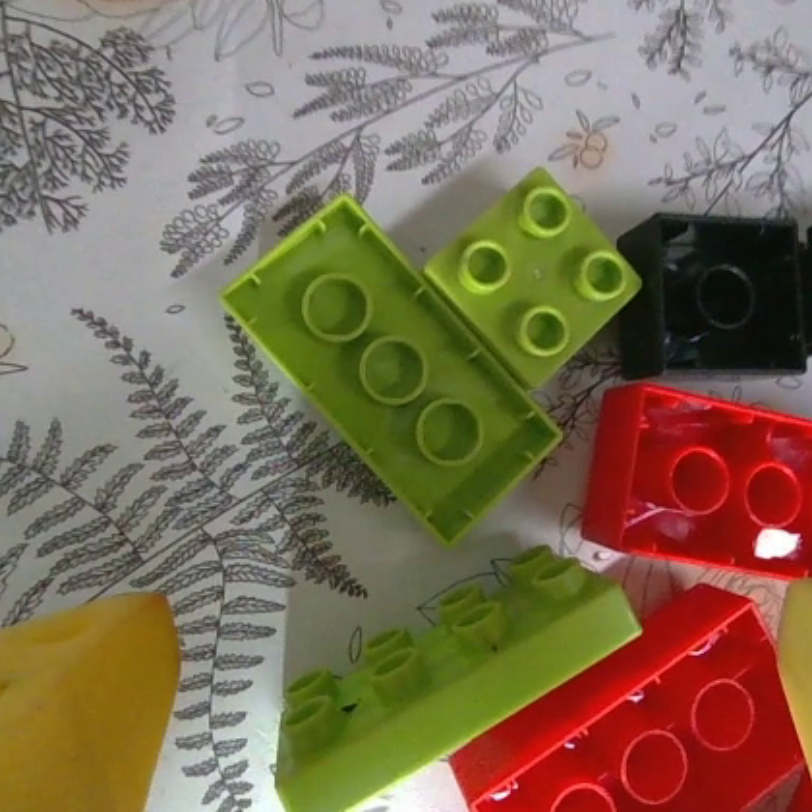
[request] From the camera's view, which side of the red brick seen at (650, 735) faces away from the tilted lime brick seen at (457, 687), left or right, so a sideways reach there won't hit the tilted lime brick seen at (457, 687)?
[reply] Right
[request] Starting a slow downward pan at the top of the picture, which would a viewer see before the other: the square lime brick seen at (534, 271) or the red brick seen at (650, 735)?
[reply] The square lime brick
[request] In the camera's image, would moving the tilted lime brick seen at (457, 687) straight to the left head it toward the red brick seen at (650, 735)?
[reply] No
